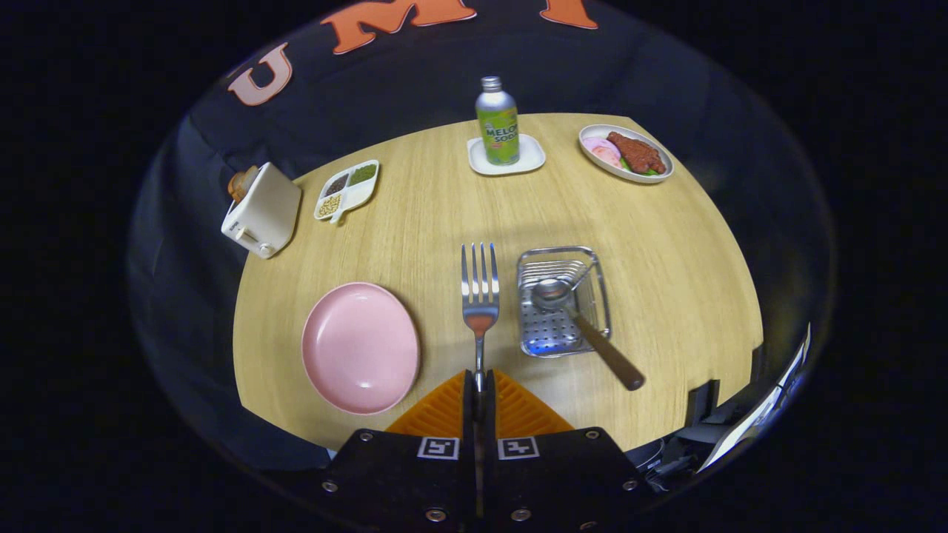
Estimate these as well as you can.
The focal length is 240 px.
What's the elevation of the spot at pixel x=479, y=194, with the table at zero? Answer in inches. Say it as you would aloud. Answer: zero inches
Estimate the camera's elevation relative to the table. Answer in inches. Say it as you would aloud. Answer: eleven inches
